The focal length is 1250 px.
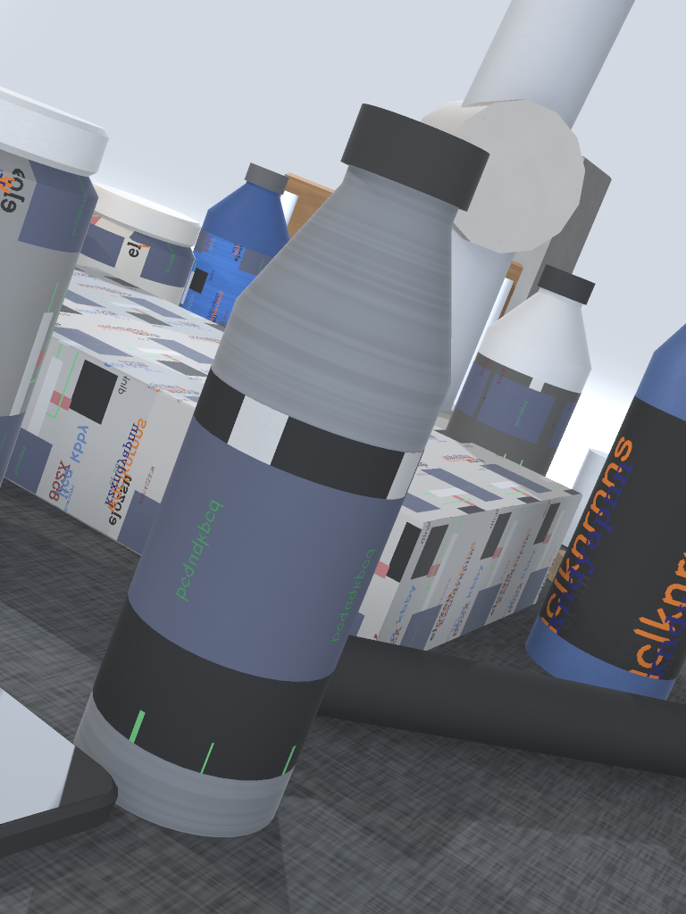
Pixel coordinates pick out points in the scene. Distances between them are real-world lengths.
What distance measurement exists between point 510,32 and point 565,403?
0.250 metres

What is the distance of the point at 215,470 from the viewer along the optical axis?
268 mm

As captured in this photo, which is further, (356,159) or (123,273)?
(123,273)

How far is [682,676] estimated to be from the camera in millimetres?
564

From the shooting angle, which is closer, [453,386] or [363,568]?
[363,568]

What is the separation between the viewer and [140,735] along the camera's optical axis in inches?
10.91

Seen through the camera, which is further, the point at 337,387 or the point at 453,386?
the point at 453,386

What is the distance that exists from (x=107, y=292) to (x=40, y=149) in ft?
0.869

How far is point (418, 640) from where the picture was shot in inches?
17.55

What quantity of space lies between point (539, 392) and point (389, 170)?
17.39 inches

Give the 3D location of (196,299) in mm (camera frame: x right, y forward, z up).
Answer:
(-105, 898, 113)

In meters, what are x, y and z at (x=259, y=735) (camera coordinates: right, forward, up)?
(-0.019, 0.278, -0.062)

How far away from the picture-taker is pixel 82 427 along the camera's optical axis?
1.485 feet

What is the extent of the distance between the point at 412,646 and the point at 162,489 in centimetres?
10.4

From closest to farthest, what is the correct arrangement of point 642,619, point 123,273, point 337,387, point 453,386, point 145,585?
point 337,387 < point 145,585 < point 642,619 < point 123,273 < point 453,386

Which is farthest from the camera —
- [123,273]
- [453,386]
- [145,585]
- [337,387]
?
[453,386]

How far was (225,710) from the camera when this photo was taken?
0.897 feet

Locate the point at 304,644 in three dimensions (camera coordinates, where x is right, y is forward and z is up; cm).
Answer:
(-0.9, 27.5, -4.1)

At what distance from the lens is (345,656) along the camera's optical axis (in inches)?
14.05

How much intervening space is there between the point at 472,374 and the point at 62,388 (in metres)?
0.312

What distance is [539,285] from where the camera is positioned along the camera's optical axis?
27.80 inches

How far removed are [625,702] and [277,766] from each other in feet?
0.537

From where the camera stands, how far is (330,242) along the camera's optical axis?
264mm
